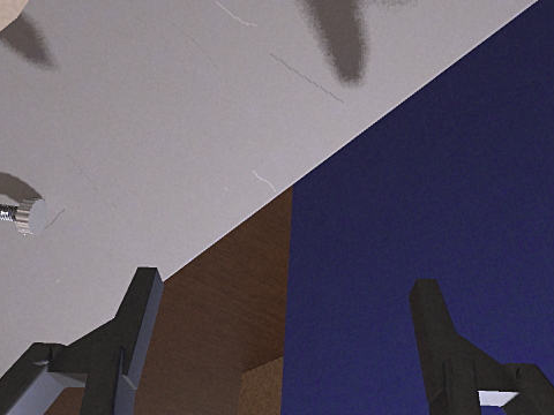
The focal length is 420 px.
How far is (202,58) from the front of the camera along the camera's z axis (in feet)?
0.39

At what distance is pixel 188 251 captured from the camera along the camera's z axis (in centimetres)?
18.4

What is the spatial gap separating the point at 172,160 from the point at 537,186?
1.535 feet

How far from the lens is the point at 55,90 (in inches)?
5.05

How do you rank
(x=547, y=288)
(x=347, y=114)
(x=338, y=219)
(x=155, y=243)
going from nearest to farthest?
1. (x=347, y=114)
2. (x=155, y=243)
3. (x=547, y=288)
4. (x=338, y=219)

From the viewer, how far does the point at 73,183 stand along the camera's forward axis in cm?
15.8

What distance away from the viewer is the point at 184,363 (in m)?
2.06

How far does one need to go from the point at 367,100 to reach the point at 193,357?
6.778ft

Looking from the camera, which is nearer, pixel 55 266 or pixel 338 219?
pixel 55 266

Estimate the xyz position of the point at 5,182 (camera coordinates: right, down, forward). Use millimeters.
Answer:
(-102, -9, 159)

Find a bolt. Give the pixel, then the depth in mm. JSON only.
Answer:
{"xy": [22, 214], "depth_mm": 155}

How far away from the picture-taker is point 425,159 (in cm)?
64.1

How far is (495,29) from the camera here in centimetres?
10.6

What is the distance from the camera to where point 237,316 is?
1.68m

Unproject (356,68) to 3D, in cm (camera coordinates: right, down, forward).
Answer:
(2.2, -3.9, 11.6)

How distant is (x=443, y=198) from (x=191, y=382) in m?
2.03

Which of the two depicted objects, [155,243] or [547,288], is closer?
[155,243]

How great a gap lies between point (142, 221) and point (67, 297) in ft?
0.28
